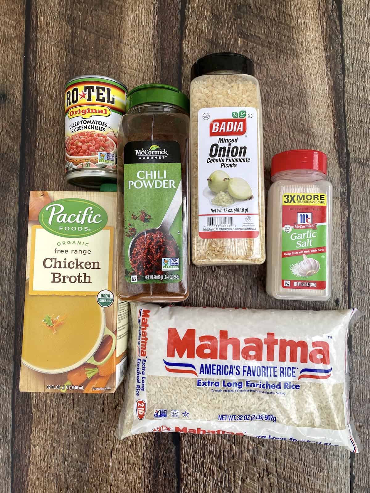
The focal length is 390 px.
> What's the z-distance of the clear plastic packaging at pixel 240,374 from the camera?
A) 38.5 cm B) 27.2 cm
A) 38.5 cm
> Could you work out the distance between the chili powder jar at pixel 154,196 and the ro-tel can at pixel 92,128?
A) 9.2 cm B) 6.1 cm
A) 9.2 cm
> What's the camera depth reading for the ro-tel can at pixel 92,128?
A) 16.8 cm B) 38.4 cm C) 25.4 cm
B) 38.4 cm
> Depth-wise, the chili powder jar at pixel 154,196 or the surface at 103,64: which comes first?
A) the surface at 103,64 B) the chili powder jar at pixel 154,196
B) the chili powder jar at pixel 154,196
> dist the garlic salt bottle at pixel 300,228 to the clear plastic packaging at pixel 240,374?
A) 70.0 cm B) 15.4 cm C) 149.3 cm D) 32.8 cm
B) 15.4 cm
